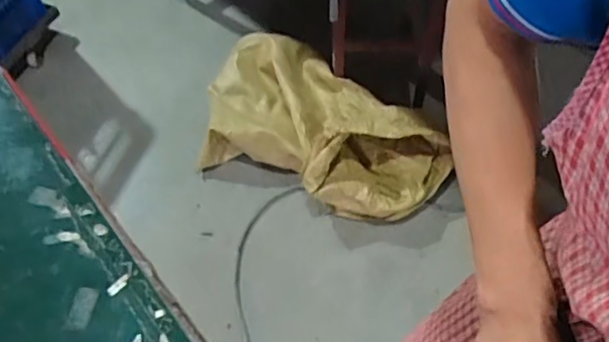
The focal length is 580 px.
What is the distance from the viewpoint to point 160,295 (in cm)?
53.6

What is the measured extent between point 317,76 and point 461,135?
1229 millimetres

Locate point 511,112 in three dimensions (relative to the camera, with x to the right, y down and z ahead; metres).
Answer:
(0.152, -0.043, 0.421)

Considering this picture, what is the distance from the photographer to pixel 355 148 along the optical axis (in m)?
1.499

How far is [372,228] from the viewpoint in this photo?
146.1 cm

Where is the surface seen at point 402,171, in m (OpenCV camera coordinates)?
(0.246, 0.001, 1.447)

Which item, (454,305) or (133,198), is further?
(133,198)

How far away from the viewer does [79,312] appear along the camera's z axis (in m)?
0.536

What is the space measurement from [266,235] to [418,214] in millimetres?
392

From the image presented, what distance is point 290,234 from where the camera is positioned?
1480 mm

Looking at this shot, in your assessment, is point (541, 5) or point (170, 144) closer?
point (541, 5)

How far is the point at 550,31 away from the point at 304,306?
3.649ft

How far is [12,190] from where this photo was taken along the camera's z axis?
1.994 ft

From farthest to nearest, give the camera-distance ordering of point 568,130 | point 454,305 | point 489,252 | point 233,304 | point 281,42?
point 281,42 > point 233,304 > point 454,305 > point 489,252 > point 568,130

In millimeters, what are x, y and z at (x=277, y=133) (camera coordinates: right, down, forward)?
(-70, -96, 1493)

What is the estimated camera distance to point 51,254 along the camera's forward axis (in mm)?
568

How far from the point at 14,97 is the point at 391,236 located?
3.296 ft

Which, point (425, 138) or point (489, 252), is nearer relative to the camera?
point (489, 252)

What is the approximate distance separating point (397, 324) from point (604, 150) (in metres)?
1.146

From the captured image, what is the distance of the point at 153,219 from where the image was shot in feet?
4.872

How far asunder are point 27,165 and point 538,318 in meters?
0.524

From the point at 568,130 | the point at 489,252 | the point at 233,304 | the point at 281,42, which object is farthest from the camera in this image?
the point at 281,42

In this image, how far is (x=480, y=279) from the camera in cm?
43.0
